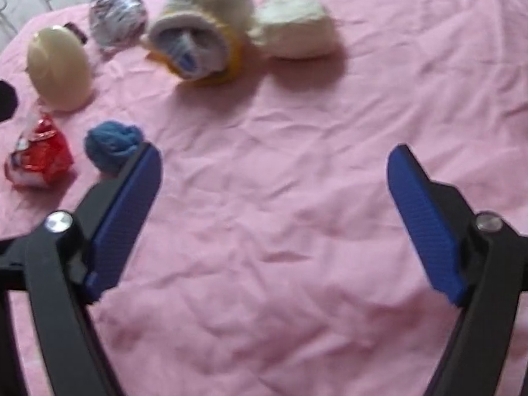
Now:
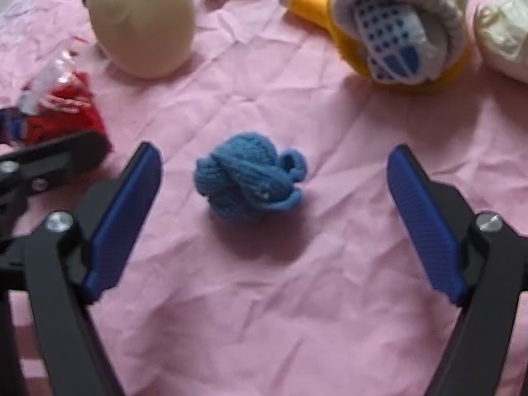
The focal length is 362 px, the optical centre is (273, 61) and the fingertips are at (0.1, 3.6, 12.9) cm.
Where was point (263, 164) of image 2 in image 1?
[111, 131]
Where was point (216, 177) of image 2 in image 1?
[91, 143]
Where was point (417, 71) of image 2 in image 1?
[196, 67]
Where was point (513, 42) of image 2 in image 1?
[261, 33]
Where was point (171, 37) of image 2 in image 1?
[78, 83]
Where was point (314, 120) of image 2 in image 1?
[157, 112]
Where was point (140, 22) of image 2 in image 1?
[58, 76]
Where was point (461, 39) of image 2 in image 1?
[224, 41]
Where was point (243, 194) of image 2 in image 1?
[102, 149]
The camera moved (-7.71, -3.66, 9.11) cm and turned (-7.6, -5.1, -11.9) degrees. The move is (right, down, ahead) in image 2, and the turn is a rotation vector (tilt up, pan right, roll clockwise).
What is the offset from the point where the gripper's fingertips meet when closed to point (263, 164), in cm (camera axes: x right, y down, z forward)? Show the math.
Same point in image 1: (111, 131)
Lens distortion: too large to triangulate
Estimated depth ≈ 11.5 cm
Right of the camera = (x - centre x) * depth / focal length = (263 - 273) * 11.5 / 362 = -0.3 cm
Down from the camera = (y - centre y) * depth / focal length = (164 - 61) * 11.5 / 362 = 3.3 cm
Offset = (right, down, depth) - fingertips = (-0.3, 3.3, 11.5) - (0.1, 3.6, 12.9) = (-0.4, -0.3, -1.4) cm
Between the fingers? yes
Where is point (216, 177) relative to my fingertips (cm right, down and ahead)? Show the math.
Same point in image 1: (91, 143)
Lens distortion: large, but it mostly cancels out here
Without the rotation = (91, 143) rotated by (7.6, 5.1, 11.9) degrees = (124, 58)
Disparity in y = 58 - 177 = -119 px
Pixels from centre = 58 - 61 = -3 px
Depth = (focal length * move down - pixels from centre * move ahead) / disparity = (362 * (-3.66) - (-3) * 9.11) / (-119) = (-1324.92 - (-27.33)) / (-119) = -1297.59 / (-119) = 10.9 cm
Right of the camera ≈ -1.8 cm
Down from the camera ≈ 3.6 cm
Offset = (right, down, depth) - fingertips = (-1.8, 3.6, 10.9) - (0.1, 3.6, 12.9) = (-1.9, 0.0, -2.0) cm
Between the fingers? yes
